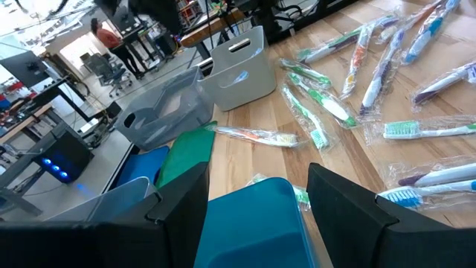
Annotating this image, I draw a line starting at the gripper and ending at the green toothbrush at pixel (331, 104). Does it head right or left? Right
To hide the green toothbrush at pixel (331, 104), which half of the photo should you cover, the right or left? Right
